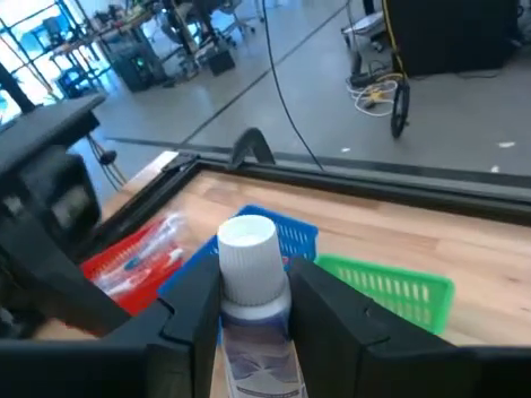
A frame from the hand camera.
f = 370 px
Q1. Teleop here, how wide is the cap so I can set the jaws? (in cm)
A1. 1.5 centimetres

Q2. Length of the straight line joining the cap located at (249,252) and the blue bin located at (297,232)? (in cm)
A2. 31.5 centimetres

Q3. Which object has the greater depth, the blue bin or the cap?
A3. the blue bin

